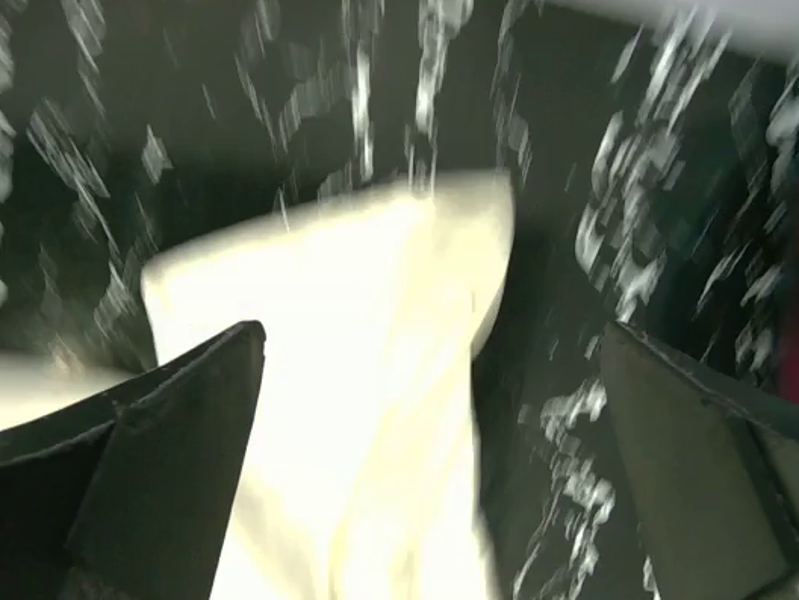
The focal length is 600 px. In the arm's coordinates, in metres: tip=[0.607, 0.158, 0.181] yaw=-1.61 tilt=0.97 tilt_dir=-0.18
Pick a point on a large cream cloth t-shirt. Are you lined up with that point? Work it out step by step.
Large cream cloth t-shirt: pixel (373, 288)
Spot straight below the gripper: (374, 324)
Offset right in the image: about -0.001 m
Offset up in the image: about 0.017 m
Image right, in the arm's axes = (cos(yaw), sin(yaw)) = (cos(-1.61), sin(-1.61)) = (-0.039, -0.999)
Image up, in the arm's axes = (-sin(yaw), cos(yaw)) = (0.999, -0.039)
Move = offset right * image right + offset up * image up = -0.001 * (-0.039, -0.999) + 0.017 * (0.999, -0.039) = (0.017, 0.000) m
New position = tip + move = (0.607, 0.158) + (0.017, 0.000) = (0.624, 0.158) m
Distance to move = sqrt(0.017^2 + 0.000^2) = 0.017 m
Lined up (within 0.02 m)? 0.017 < 0.02, so yes
